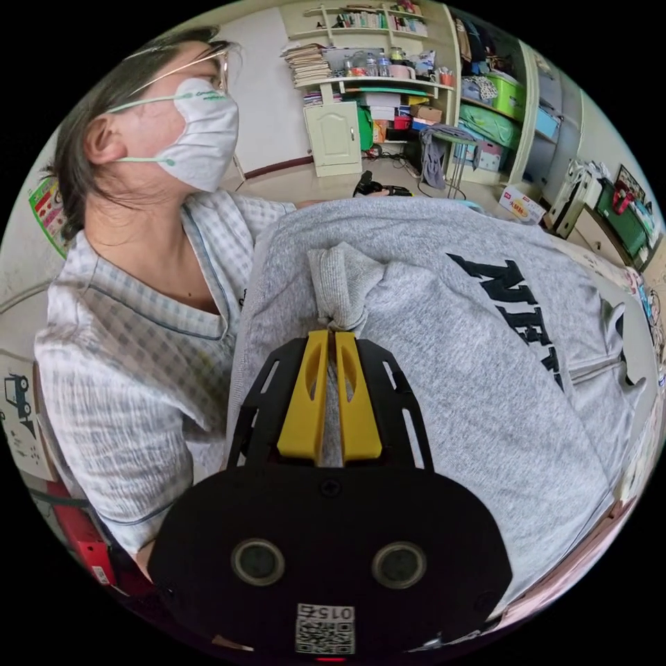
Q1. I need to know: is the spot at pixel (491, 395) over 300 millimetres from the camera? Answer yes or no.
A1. No.

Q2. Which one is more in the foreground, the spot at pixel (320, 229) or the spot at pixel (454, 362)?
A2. The spot at pixel (454, 362).

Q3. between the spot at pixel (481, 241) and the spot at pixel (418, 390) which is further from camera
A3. The spot at pixel (481, 241).

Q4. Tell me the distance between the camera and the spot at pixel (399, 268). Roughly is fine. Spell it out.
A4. One hundred ninety millimetres.

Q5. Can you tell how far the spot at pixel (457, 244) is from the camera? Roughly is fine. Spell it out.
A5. Two hundred forty-one millimetres.

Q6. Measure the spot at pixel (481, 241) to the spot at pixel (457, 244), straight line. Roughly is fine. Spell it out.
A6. Fifty-four millimetres.

